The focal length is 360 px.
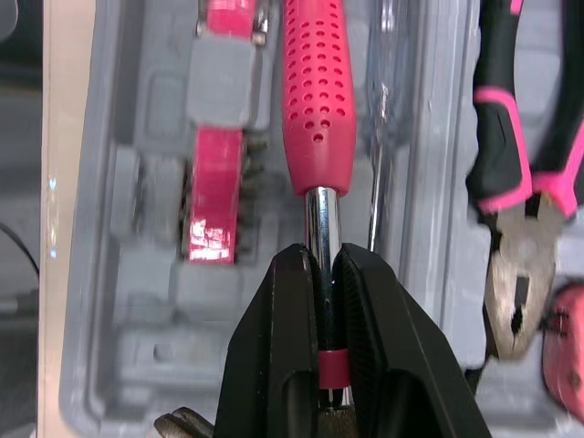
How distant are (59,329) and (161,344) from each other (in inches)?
1.65

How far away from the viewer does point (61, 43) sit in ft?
0.436

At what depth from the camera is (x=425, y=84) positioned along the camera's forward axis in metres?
0.123

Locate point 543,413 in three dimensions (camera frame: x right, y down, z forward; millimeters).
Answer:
(97, 74, 138)

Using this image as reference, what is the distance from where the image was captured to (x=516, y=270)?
0.130 meters

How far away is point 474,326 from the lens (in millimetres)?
129

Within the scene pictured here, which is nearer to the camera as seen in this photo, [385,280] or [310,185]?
[385,280]

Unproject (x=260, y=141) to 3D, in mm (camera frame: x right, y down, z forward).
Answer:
(-12, -29, 130)

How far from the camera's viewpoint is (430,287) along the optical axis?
12.6 cm

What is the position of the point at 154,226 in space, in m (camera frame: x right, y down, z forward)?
(-0.048, 0.002, 0.125)

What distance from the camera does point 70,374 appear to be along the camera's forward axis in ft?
0.394

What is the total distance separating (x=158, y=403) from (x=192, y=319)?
35 mm

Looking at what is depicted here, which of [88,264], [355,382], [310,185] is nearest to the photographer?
[355,382]

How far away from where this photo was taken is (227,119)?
0.121m

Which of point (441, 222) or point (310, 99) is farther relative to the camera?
point (441, 222)

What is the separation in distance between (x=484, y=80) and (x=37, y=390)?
0.200m

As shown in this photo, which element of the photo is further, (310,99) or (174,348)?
(174,348)

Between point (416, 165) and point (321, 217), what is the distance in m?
0.048

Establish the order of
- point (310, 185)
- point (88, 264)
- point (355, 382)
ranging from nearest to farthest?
1. point (355, 382)
2. point (310, 185)
3. point (88, 264)

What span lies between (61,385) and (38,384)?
0.025 m

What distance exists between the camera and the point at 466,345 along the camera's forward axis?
129 mm

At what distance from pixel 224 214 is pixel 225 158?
0.063 feet

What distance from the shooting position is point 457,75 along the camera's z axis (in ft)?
0.414
